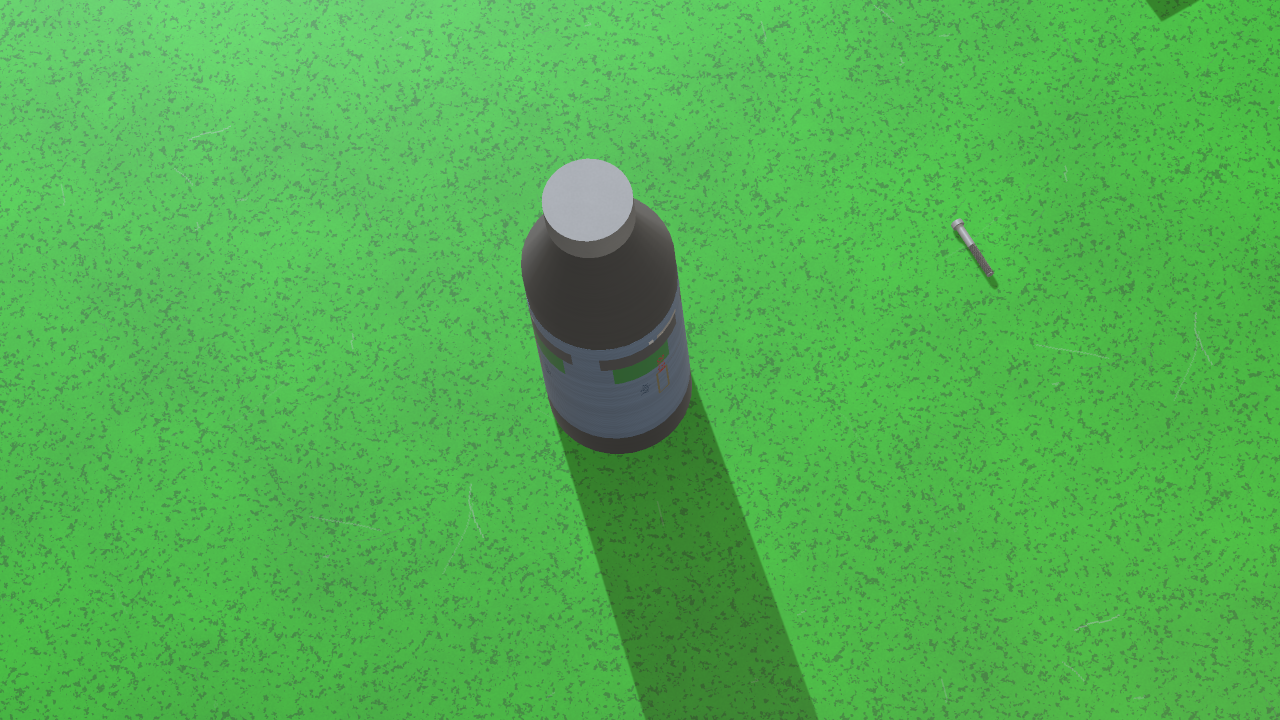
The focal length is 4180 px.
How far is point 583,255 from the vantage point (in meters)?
1.372

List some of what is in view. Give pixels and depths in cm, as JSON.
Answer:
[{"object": "bolt", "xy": [972, 246], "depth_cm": 151.9}]

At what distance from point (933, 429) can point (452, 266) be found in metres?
0.187

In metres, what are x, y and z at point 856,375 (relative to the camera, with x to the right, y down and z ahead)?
(0.078, 0.006, 1.506)

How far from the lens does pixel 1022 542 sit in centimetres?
147.6

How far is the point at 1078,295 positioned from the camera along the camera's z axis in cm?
151.3

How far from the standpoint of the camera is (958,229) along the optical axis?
59.95 inches

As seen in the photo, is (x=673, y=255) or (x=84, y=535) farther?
(x=84, y=535)

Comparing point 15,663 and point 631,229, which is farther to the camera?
point 15,663

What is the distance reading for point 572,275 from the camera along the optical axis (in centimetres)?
138.5

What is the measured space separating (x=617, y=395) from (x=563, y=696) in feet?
0.354

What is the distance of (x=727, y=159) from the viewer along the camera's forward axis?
154.4 centimetres

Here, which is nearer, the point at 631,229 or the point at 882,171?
the point at 631,229

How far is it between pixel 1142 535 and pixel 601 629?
0.193 m

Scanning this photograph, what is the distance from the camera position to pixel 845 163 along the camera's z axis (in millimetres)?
1540

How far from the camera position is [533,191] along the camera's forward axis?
1544 mm

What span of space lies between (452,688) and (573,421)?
10.4 centimetres

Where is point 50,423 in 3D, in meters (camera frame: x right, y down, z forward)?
(-0.214, 0.023, 1.519)
